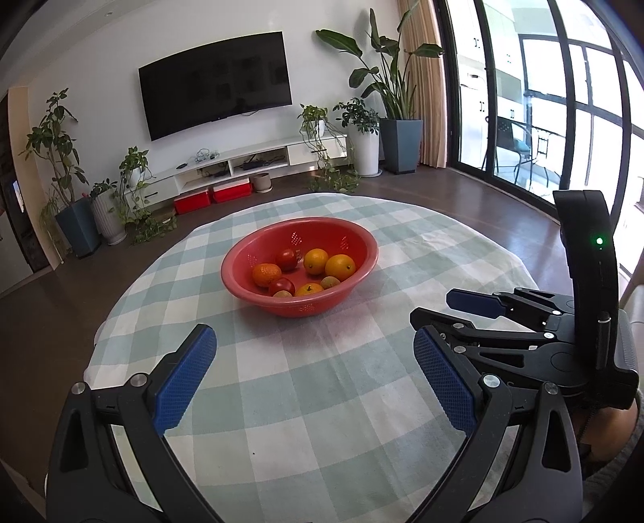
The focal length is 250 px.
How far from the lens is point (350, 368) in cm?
22.5

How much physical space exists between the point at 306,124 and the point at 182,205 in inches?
50.83

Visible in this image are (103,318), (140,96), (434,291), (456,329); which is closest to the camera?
(456,329)

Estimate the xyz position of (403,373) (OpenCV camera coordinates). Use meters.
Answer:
(0.088, 0.112, 0.209)

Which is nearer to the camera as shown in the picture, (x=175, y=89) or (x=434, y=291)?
(x=434, y=291)

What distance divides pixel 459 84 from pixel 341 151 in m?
1.595

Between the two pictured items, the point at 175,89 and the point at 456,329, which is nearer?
the point at 456,329

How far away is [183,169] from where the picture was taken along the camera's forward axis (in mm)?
1802

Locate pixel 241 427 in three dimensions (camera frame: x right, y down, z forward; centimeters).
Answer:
(-6.4, 15.3, 17.9)

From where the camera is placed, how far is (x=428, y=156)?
2.305 m

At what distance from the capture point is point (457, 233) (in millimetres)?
403

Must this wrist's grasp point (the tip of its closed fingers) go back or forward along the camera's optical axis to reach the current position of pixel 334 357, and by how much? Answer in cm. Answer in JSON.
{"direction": "forward", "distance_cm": 10.9}

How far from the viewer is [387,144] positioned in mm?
2133

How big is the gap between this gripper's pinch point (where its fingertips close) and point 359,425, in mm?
123

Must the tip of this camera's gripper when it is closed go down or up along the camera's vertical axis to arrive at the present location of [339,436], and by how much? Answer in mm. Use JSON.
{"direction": "down", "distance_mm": 114}

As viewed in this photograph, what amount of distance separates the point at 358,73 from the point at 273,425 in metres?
2.076

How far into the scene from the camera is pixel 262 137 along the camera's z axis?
2.089 metres

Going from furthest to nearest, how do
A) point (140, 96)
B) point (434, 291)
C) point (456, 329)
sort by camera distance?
point (140, 96)
point (434, 291)
point (456, 329)

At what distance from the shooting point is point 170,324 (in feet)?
0.958

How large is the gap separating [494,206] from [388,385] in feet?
6.537

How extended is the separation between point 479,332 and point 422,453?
0.377ft

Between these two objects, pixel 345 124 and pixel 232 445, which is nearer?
pixel 232 445

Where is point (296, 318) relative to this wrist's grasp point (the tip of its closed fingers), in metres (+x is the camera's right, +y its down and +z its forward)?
(-0.019, 0.038, 0.160)

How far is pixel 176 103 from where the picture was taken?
161.3 cm

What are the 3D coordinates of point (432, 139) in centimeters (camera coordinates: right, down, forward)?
(124.5, -122.6, 214.6)

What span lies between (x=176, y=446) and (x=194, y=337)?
0.562ft

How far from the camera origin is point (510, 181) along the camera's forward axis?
1.740 metres
